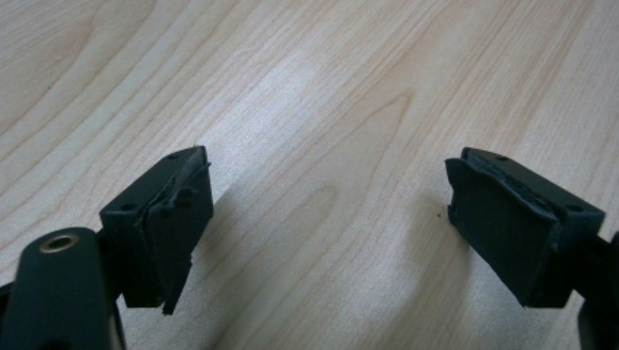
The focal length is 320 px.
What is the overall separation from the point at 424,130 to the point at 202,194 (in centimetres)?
7.9

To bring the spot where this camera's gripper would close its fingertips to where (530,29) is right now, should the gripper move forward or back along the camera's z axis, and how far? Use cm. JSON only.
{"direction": "forward", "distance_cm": 2.4}

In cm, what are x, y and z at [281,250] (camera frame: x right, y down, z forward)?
(-0.9, 2.3, 9.6)

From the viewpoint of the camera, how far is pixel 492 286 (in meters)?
0.09

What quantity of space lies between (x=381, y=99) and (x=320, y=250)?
6.1 centimetres

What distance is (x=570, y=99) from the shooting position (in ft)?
0.40

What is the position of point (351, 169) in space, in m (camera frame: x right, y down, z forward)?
(0.014, -0.002, 0.107)

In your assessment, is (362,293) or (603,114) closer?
(362,293)

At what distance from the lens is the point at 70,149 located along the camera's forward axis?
110 millimetres

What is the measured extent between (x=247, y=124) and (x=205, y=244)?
0.04 m

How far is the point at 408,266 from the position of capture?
9.4cm

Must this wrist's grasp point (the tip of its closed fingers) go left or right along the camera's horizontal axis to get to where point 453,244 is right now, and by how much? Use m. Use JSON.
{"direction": "right", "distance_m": 0.034}

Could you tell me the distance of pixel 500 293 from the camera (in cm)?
9.0

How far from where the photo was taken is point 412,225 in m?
0.10

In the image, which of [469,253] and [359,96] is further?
[359,96]

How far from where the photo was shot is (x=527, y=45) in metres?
0.13

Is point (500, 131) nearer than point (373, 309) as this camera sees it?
No

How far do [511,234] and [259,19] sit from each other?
12.5 cm

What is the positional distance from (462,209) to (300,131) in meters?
0.06

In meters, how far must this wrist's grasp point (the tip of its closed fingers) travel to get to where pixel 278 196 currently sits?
0.02

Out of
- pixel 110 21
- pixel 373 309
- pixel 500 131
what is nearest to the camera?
pixel 373 309

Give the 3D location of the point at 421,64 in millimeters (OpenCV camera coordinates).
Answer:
(45, -45, 127)

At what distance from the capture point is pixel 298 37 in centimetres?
13.3

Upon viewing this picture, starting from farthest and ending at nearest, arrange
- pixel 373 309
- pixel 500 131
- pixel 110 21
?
pixel 110 21 → pixel 500 131 → pixel 373 309

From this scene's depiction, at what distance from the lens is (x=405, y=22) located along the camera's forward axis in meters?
0.14

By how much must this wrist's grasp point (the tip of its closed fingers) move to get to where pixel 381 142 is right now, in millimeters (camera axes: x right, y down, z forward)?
(16, -14, 0)

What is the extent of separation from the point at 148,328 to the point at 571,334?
115 millimetres
